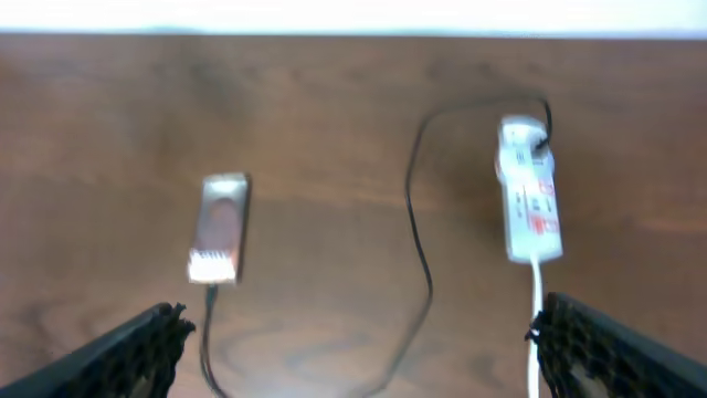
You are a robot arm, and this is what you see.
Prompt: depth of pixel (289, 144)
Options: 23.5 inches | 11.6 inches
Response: 23.5 inches

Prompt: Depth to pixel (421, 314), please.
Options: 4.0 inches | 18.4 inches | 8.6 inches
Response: 18.4 inches

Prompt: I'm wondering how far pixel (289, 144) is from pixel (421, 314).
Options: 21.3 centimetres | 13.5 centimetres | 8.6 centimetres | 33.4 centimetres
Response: 33.4 centimetres

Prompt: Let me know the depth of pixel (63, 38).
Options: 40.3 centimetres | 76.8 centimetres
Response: 76.8 centimetres

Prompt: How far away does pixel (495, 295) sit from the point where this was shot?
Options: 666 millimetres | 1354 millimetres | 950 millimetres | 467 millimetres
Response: 467 millimetres

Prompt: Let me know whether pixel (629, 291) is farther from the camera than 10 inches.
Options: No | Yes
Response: Yes

